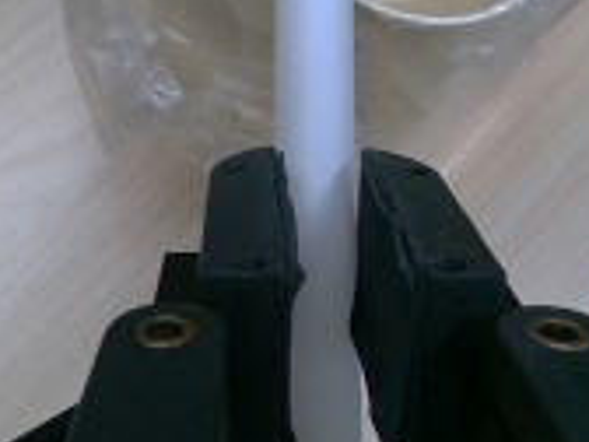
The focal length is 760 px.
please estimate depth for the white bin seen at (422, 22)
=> That's 14.9 cm.
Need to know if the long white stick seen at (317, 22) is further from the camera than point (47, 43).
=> no
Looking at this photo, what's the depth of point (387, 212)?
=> The depth is 9.2 cm.
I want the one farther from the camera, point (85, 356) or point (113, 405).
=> Point (85, 356).
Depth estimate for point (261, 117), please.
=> Somewhere near 20.6 cm.
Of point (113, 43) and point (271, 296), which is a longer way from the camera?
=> Point (113, 43) is the more distant one.
